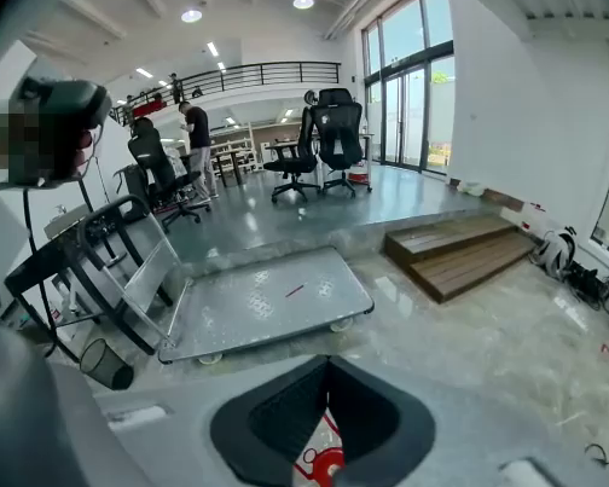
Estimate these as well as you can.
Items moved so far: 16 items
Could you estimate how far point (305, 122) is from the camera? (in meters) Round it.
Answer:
1.8m
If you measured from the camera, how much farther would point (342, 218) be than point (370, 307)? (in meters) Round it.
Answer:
0.7m
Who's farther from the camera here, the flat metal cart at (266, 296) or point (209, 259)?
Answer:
point (209, 259)
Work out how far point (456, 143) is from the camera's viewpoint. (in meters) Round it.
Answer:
2.2m
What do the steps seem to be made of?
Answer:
Wood planks
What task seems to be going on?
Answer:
Unclear; the gripper isn't clearly handling anything
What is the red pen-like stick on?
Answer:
The red stick is on the flat platform cart.
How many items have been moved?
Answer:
16 items
